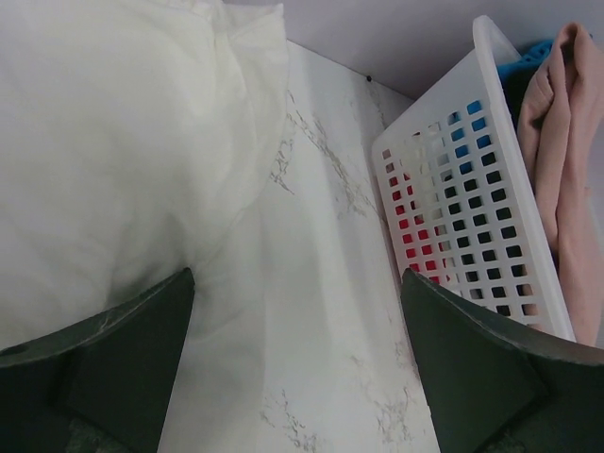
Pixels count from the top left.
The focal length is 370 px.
What depth would a depth sensor at the camera report for the spot at pixel [302, 279] (inches)?
=> 8.2 inches
What depth would a depth sensor at the camera report for the spot at pixel [533, 209] (inches)?
=> 7.2 inches
What depth would a depth sensor at the camera report for the spot at pixel [361, 156] (inches)?
=> 11.3 inches
What depth would a depth sensor at the camera report for the spot at pixel [345, 232] (inches)?
=> 9.8 inches
What depth would a depth sensor at the camera report for the spot at pixel [102, 440] (inches)?
=> 3.2 inches
What depth would a depth sensor at the camera report for the spot at pixel [465, 397] (inches)?
=> 3.6 inches
